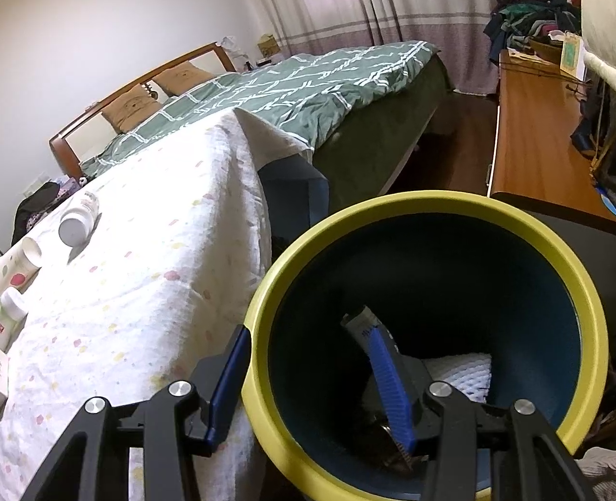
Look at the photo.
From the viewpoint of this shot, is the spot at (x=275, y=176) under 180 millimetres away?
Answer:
No
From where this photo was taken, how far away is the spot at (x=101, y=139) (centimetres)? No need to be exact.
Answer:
Approx. 183 centimetres
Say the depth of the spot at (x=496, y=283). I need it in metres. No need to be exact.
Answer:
Approx. 0.21 metres
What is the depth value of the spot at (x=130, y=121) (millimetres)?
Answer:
Approx. 1850 millimetres
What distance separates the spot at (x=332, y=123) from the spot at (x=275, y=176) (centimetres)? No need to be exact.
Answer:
Approx. 43 centimetres
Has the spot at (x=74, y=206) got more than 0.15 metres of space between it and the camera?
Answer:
Yes
